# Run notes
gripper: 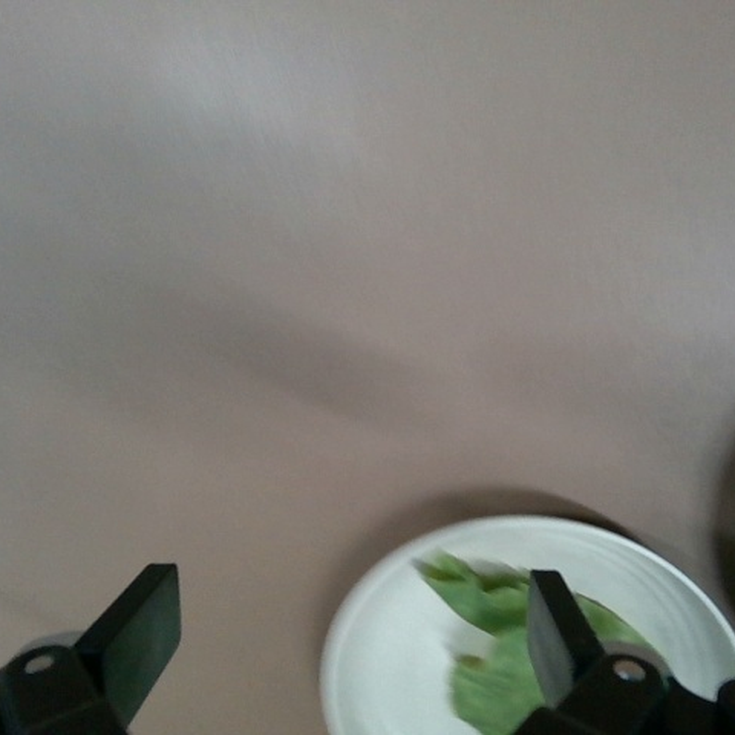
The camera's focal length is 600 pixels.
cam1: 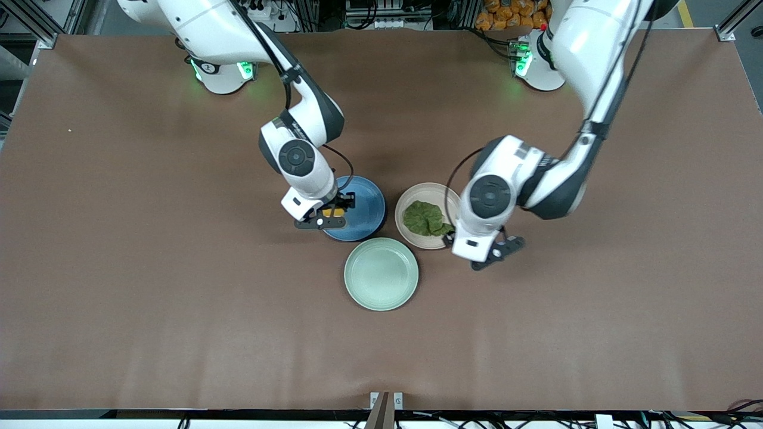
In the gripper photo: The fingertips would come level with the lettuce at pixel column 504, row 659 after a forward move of 116 millimetres.
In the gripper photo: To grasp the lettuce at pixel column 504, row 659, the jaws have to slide right.
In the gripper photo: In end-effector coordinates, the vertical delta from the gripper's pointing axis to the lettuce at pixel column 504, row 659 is 87 millimetres down.
